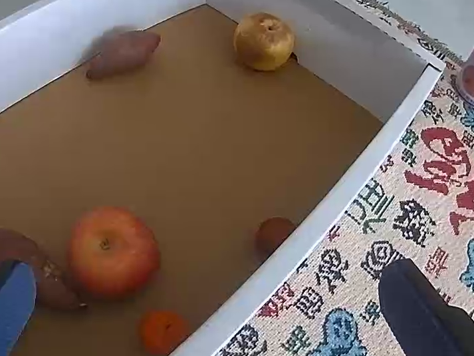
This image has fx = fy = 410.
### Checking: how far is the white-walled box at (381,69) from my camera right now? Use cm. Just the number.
38.3

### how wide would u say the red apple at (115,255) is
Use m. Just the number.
0.061

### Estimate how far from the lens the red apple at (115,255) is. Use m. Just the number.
0.255

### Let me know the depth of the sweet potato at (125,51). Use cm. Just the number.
41.0

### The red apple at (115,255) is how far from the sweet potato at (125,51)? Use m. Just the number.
0.230

